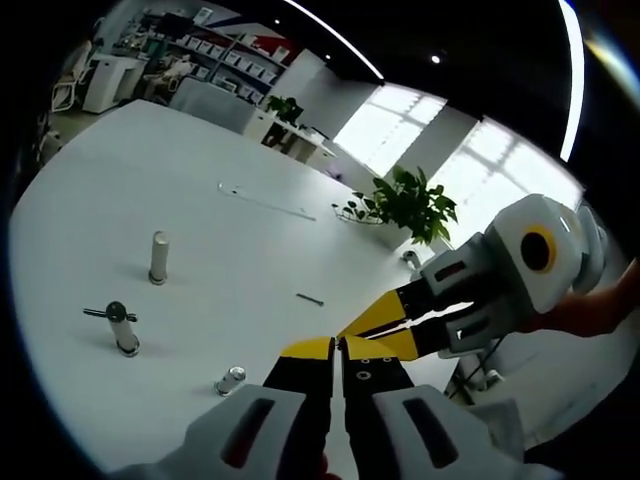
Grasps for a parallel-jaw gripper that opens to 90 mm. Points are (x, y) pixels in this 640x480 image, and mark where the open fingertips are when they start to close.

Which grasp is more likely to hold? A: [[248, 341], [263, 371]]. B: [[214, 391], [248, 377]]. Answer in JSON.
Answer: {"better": "B", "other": "misses"}

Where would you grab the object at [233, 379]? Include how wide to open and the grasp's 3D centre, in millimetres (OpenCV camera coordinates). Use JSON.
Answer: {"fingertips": [[221, 365], [238, 398]], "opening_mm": 33, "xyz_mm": [-90, 117, 135]}

